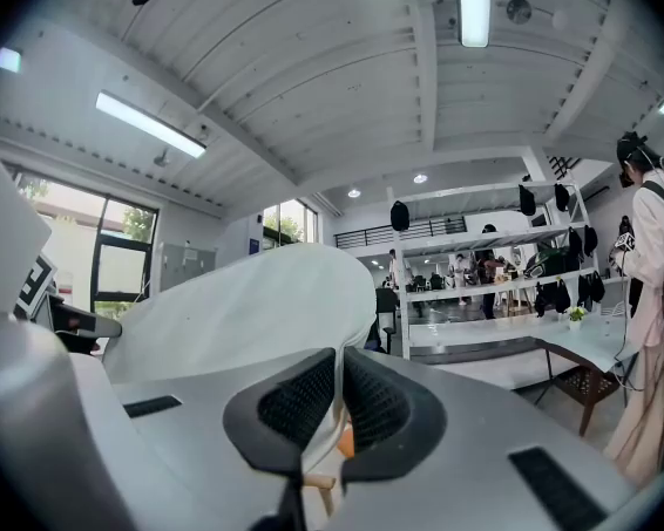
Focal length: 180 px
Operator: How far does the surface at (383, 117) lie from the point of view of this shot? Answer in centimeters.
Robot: 160.3 cm
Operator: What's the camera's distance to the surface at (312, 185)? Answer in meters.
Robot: 2.562 m
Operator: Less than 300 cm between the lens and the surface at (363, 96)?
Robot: yes
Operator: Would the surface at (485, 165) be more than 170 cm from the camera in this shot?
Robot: yes
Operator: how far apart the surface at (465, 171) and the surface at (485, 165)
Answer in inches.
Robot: 29.6 in
